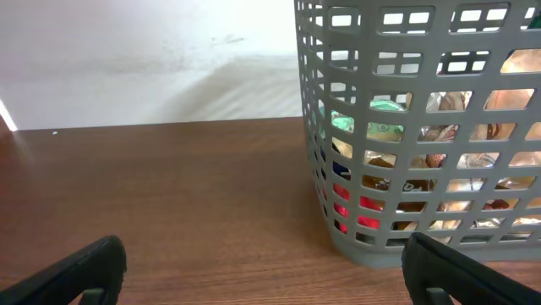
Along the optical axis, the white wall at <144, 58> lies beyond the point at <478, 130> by 37.4 cm.
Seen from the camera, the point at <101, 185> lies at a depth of 42.5 cm.
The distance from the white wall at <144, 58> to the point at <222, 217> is 38.9 cm.
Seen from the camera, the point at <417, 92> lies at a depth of 15.9 cm.
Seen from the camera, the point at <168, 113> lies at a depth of 61.3 cm.
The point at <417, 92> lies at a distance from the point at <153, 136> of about 52.1 cm.
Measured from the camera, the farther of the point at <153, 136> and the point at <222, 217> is the point at <153, 136>.
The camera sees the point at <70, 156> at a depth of 50.5 cm.
